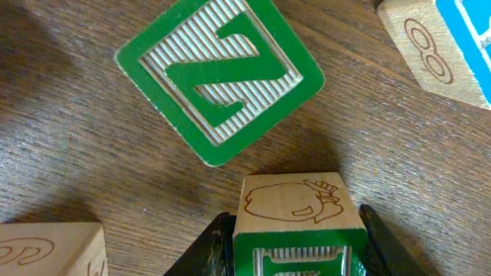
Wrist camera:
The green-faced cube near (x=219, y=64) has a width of 1.2 inches.
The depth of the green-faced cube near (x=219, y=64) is 2.4 inches.
